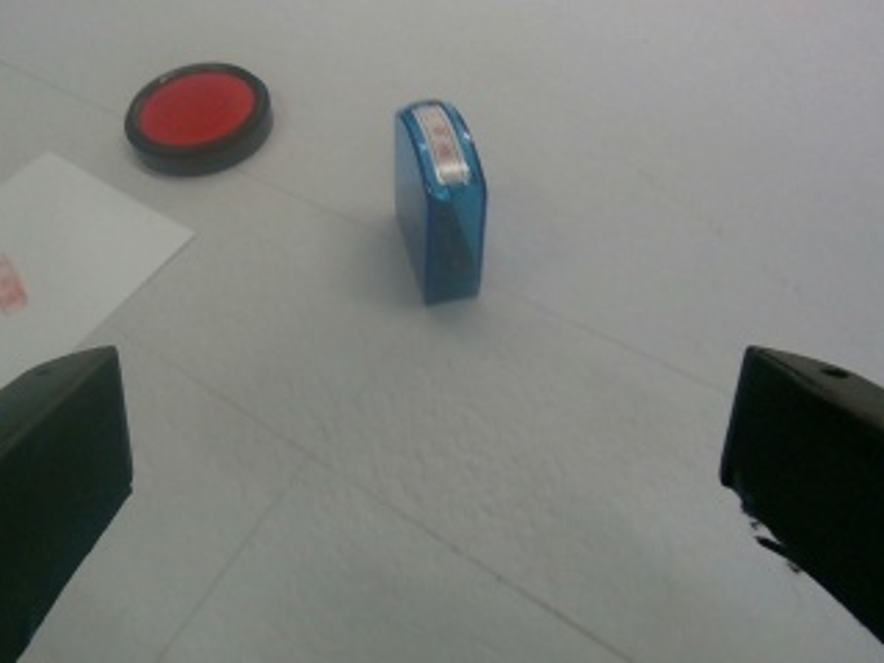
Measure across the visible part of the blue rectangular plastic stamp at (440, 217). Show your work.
True span ≈ 6.9 cm
Edges: (440, 103), (440, 302)
Span in the image = 302 − 103 = 199 px
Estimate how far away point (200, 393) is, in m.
0.212
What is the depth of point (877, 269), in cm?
21.8
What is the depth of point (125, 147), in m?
0.289
